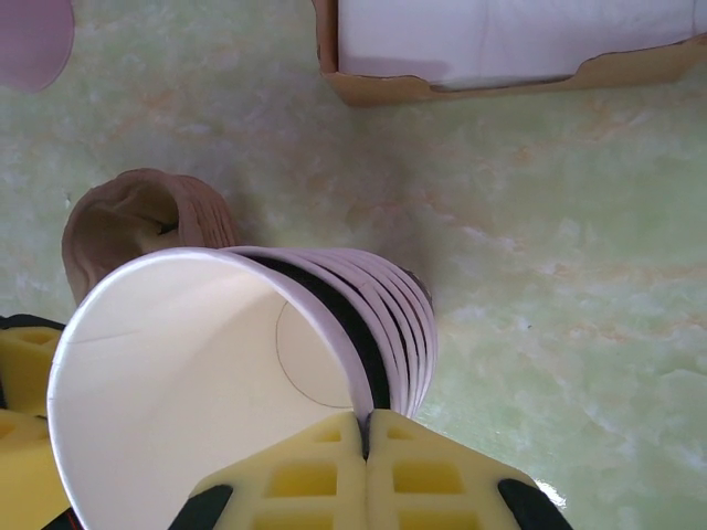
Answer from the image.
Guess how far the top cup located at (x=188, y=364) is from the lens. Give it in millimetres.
152 mm.

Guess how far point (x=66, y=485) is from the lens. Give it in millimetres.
110 mm.

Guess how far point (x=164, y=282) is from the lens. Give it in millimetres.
118 mm.

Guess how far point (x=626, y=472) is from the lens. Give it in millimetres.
270 mm.

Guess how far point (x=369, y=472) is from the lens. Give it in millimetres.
66 mm.

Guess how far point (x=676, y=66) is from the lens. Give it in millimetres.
231 mm.

